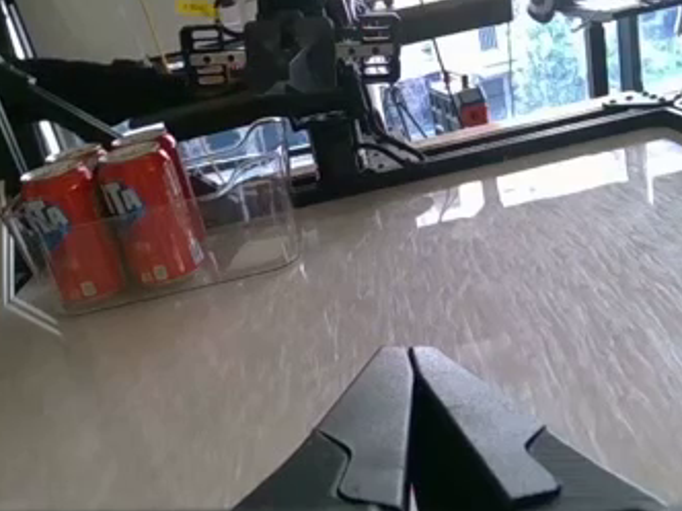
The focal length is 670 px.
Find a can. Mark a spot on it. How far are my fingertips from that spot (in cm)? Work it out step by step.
Where the fingertips would meet: pixel (413, 374), depth ≈ 10.9 cm
Can: pixel (62, 214), depth ≈ 58.6 cm
Forward = object depth - fingertip depth = 58.6 - 10.9 = 47.7 cm
Right of the fingertips ≈ -26.2 cm
Down from the fingertips ≈ -5.9 cm
Straight-line distance = √(forward² + right² + down²) = √(47.7² + (-26.2)² + (-5.9)²) = 54.7 cm
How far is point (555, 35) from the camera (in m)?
3.003
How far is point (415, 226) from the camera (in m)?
0.631
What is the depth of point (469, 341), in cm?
42.9
